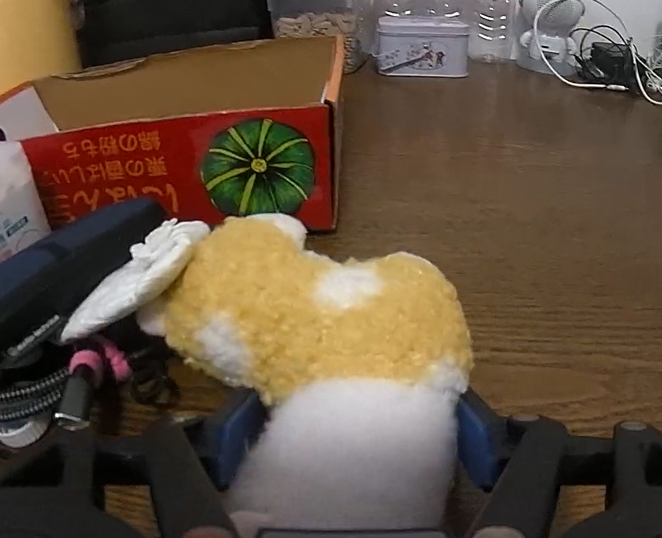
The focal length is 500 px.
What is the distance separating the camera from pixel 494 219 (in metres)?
0.28

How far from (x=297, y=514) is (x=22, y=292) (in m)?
0.13

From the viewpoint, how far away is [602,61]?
21.36 inches

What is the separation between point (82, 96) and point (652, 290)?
51.4 cm

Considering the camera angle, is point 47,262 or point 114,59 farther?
point 114,59

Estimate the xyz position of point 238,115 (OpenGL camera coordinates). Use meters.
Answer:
(-0.045, 0.074, -0.229)

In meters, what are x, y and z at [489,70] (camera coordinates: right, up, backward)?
(0.195, 0.249, -0.562)

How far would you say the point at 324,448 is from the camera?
4.07 inches

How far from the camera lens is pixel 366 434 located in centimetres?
10.4

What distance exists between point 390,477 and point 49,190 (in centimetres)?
25.1

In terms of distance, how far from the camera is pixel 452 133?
39.0 centimetres

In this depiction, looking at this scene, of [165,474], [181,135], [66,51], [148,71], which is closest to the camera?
[165,474]

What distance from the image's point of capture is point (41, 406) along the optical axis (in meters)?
0.16

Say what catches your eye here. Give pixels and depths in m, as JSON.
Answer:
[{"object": "plush toy", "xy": [327, 323], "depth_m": 0.125}, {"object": "red box", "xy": [194, 143], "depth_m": 0.237}, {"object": "desk", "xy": [588, 229], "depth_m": 0.266}]

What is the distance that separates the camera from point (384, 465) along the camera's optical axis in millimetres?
100

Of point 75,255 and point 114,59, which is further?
point 114,59

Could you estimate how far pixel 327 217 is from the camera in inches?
10.35
